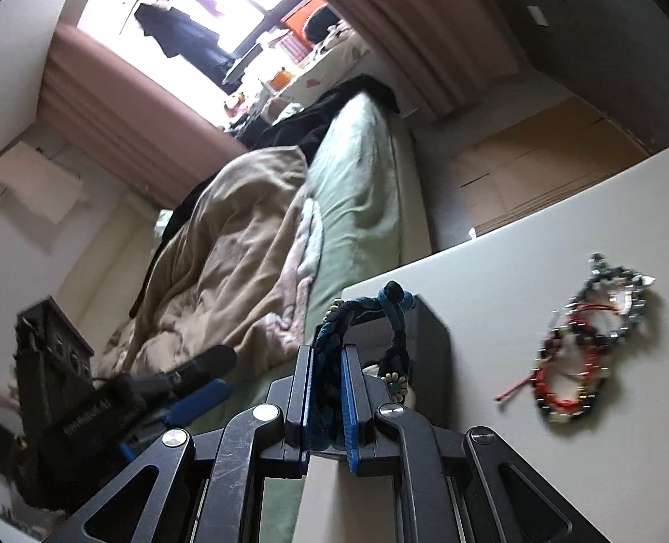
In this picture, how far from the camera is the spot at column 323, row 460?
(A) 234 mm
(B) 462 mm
(A)
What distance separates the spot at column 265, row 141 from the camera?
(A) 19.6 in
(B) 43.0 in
(B)
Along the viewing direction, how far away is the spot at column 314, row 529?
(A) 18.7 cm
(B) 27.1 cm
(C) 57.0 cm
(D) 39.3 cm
(A)
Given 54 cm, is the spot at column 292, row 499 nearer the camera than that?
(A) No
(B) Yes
(B)
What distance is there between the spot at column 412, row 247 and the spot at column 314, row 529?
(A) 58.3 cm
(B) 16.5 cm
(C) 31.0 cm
(A)
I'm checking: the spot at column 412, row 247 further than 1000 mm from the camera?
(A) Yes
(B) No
(B)
